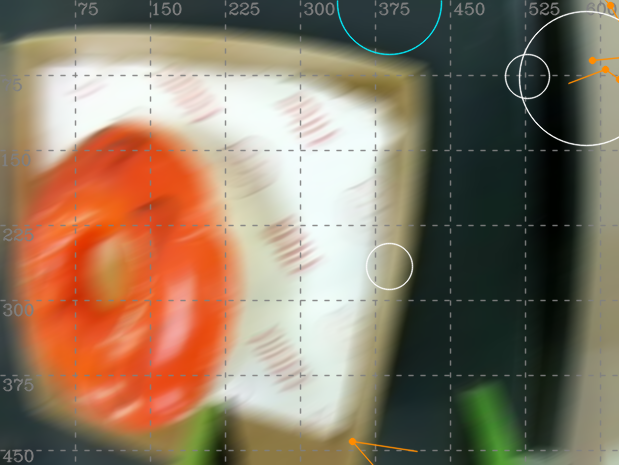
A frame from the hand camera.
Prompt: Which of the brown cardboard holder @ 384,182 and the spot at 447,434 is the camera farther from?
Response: the spot at 447,434

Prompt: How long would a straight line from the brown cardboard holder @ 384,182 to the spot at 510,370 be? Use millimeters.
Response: around 86 mm

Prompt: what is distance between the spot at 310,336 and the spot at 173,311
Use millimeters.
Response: around 63 mm

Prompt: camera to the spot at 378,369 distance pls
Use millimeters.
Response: around 195 mm

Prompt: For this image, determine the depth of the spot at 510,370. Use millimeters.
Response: around 195 mm

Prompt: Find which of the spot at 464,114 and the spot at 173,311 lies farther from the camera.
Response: the spot at 464,114

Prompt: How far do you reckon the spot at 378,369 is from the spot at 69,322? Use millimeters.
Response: around 106 mm

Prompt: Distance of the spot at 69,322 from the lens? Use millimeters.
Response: around 157 mm

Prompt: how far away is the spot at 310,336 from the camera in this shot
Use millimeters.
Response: around 194 mm

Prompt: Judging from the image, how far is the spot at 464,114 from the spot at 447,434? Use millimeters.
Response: around 122 mm

